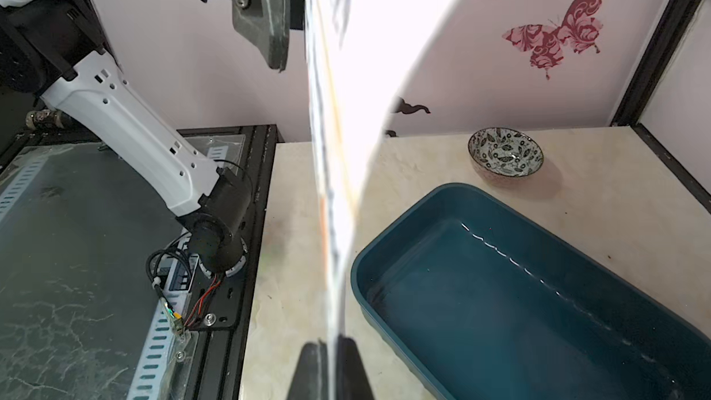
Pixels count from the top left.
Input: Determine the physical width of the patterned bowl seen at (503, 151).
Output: About 7.9 cm
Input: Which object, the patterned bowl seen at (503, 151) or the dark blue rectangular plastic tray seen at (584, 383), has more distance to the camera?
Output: The patterned bowl
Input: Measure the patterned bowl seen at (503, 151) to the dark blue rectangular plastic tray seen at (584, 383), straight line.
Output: About 34.6 cm
